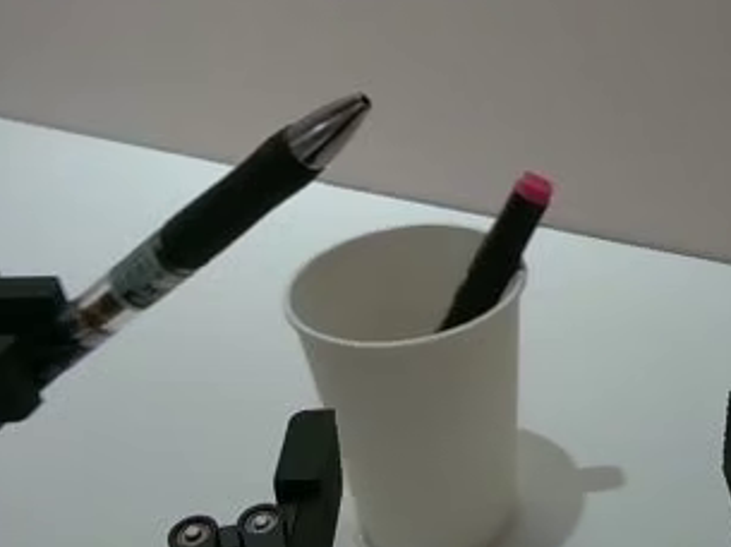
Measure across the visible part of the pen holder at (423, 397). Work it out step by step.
Real span ~ 7.0 cm
Edges: (322, 395), (516, 395)
Span in the image = 516 - 322 = 194 px
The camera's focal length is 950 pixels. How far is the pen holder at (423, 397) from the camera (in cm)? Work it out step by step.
Distance from the camera = focal length * real span / span in the image = 950 * 7.0 / 194 = 34.3 cm
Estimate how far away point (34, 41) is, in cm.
81.6
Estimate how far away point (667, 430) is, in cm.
43.0
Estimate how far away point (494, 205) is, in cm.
62.5
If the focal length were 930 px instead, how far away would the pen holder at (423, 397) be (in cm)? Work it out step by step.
Distance from the camera = focal length * real span / span in the image = 930 * 7.0 / 194 = 33.6 cm
